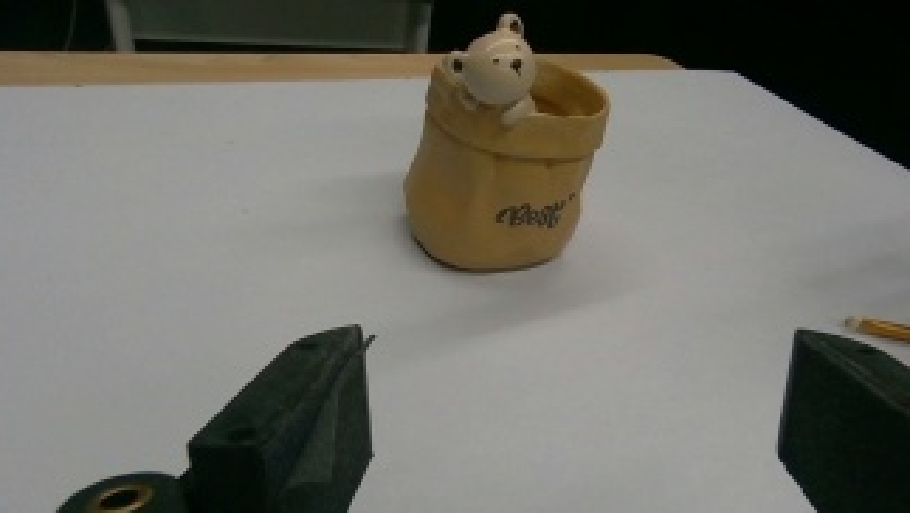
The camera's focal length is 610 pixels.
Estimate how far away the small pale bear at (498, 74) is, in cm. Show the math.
Physical size ≈ 3.2 cm
Opposite edges: (480, 39), (521, 119)
Size in pixels = √((521 − 480)² + (119 − 39)²) = 90 px
Distance from the camera = focal length × physical size / size in pixels = 610 × 3.2 / 90 = 21.7 cm
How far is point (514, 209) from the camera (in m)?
0.265
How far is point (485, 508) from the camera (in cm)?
19.4
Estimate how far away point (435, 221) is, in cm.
27.1
